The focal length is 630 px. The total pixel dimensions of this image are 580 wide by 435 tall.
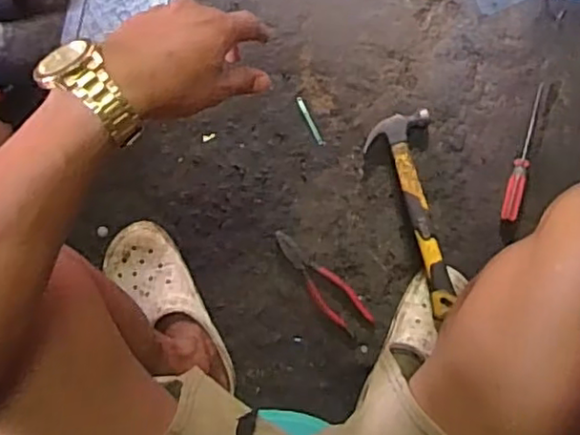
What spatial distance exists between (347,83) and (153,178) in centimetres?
30.1

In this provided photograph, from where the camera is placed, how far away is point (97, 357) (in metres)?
0.477

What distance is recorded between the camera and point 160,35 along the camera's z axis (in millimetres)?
407

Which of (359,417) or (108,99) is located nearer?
(108,99)

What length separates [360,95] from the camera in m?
0.884

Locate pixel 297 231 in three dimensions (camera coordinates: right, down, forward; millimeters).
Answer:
(10, 19, 861)

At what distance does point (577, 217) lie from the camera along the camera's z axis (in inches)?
16.59

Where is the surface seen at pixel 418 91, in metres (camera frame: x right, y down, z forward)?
(0.179, -0.176, 0.871)

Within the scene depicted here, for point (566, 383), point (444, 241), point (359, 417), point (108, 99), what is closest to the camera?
point (108, 99)

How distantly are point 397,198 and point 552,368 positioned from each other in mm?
449

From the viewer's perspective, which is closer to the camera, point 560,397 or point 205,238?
point 560,397

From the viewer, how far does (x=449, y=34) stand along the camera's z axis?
2.871ft

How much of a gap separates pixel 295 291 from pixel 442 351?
0.346 m

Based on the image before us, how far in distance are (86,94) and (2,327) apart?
14.5 cm

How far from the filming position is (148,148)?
86.0 cm

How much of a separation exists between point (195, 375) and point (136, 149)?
348 millimetres

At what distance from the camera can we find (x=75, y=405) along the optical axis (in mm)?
454

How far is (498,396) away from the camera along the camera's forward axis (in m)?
0.454

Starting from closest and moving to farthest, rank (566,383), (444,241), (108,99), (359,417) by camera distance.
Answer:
(108,99) < (566,383) < (359,417) < (444,241)

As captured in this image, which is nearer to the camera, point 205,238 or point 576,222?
point 576,222

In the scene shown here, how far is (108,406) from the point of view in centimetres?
47.4

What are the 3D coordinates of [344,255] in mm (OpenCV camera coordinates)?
(74, 51, 850)

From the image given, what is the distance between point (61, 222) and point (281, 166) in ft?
1.662
